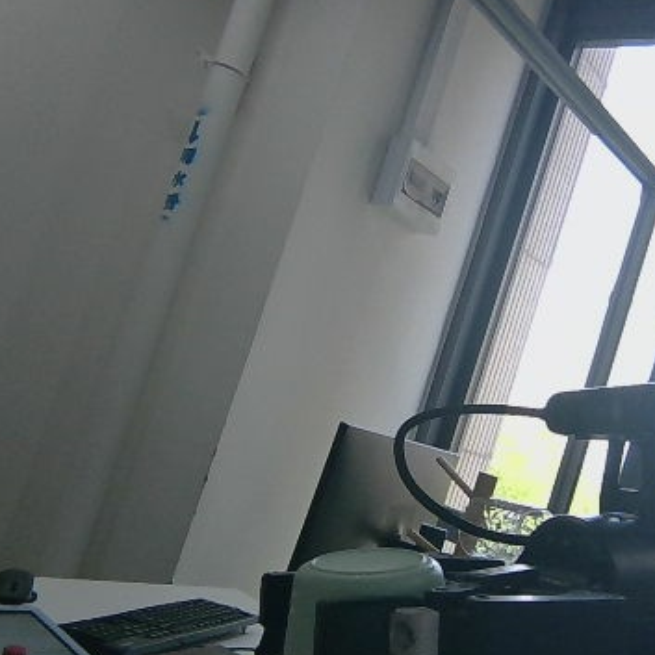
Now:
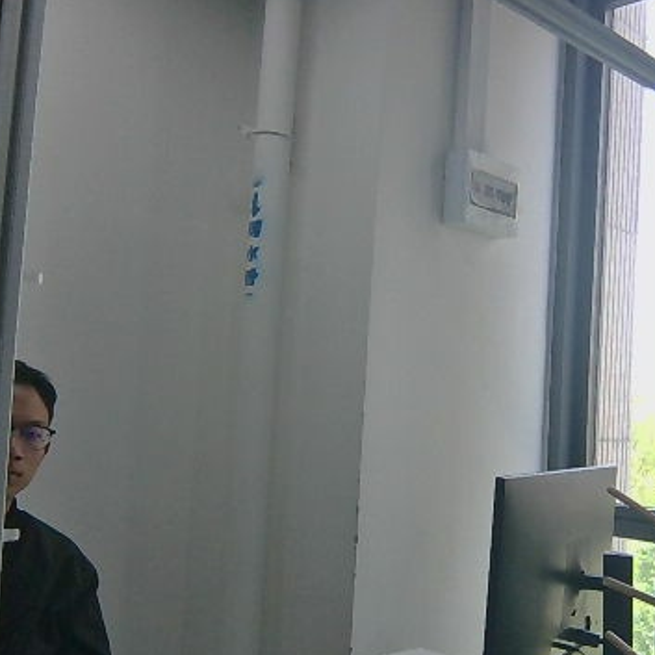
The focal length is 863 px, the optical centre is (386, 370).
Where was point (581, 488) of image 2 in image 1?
[417, 458]
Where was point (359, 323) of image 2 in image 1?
[264, 273]
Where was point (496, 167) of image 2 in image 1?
[435, 165]
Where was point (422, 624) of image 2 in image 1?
[249, 575]
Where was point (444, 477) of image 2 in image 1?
[307, 443]
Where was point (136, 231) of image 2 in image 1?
[67, 121]
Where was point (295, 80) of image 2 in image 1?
[266, 23]
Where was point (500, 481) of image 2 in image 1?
[343, 426]
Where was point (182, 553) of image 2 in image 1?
[30, 452]
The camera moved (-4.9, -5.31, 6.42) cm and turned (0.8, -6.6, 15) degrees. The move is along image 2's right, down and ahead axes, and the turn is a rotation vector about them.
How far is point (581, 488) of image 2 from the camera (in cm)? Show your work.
Match in image 1: (417, 458)
Lens distortion: small
With the camera's turn undone = (417, 458) rotated by (-0.8, 6.6, -15) degrees = (540, 447)
Parallax in x = 540 - 581 = -41 px
Pixels from centre = 540 - 386 = 154 px
Depth = (focal length * move right - pixels from centre * move ahead) / parallax = (863 * (-4.9) - 154 * 6.42) / (-41) = (-4228.7 - 988.68) / (-41) = -5217.38 / (-41) = 127.3 cm
